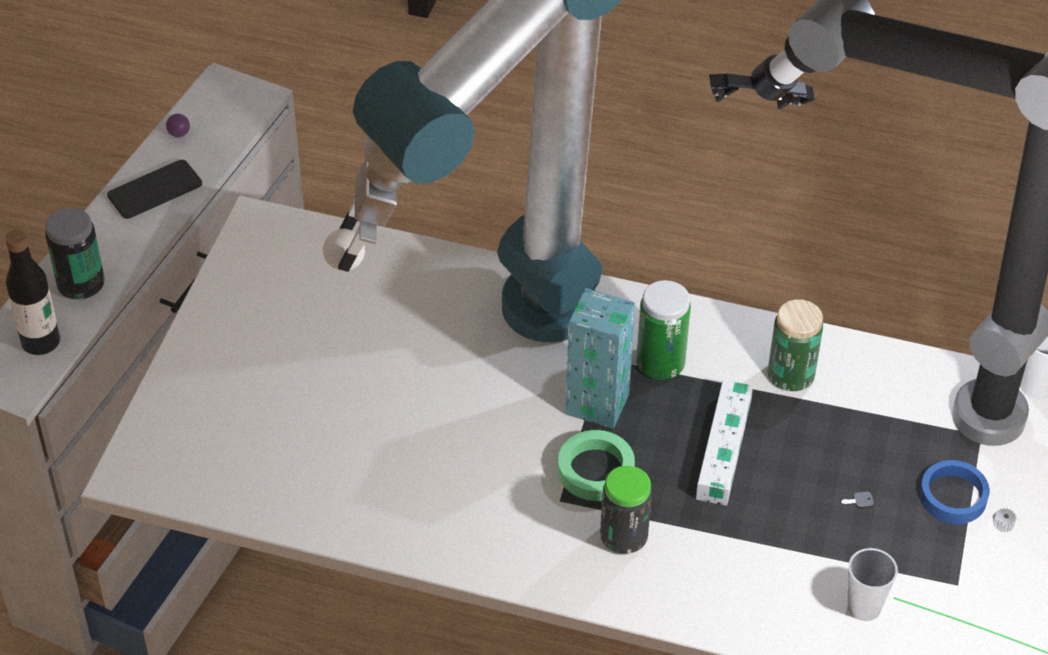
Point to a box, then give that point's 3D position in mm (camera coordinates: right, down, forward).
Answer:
(724, 442), at (286, 164, 3143)

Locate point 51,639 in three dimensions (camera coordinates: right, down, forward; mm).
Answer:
(-815, 539, 3799)

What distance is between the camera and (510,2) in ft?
9.201

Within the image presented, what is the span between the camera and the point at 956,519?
309.0 cm

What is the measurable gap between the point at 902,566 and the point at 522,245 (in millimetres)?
721

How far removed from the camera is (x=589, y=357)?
10.194 feet

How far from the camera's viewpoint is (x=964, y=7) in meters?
4.920

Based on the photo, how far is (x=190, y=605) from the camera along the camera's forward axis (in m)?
3.795

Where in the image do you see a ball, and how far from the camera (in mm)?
(339,248), 2947 mm

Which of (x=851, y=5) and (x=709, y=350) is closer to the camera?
(x=851, y=5)

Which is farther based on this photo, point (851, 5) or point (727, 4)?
point (727, 4)

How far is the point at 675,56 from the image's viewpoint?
15.765 feet

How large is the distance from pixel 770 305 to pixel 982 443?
1178 millimetres

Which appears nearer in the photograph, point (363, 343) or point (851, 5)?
point (851, 5)

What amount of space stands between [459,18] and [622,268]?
82.4cm

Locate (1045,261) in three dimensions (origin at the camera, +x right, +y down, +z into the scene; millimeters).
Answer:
(695, -88, 2939)

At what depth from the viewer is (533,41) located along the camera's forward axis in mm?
2821

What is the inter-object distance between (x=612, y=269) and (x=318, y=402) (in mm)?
1271

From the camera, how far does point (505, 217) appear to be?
448.3 cm
